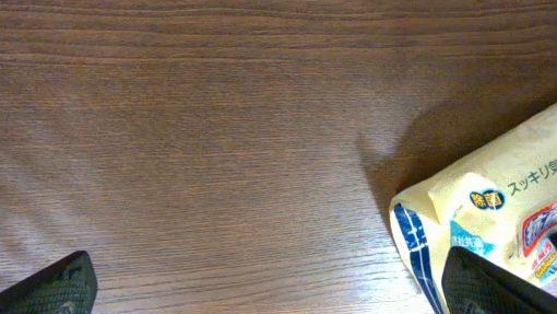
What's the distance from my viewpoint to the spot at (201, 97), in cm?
Around 19.3 cm.
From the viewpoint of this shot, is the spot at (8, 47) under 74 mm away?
No.
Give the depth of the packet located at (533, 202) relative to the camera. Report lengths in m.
Around 0.192 m.
